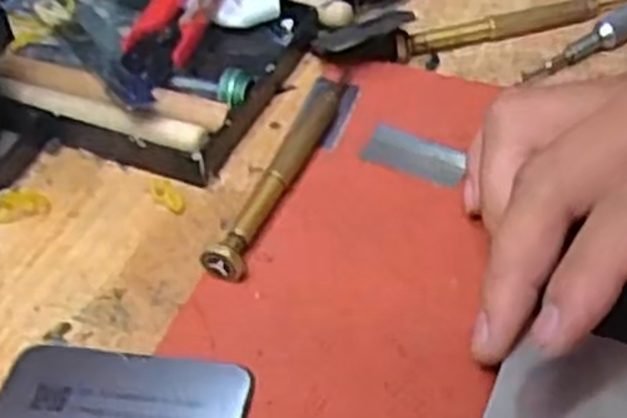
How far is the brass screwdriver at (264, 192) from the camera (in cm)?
31.7
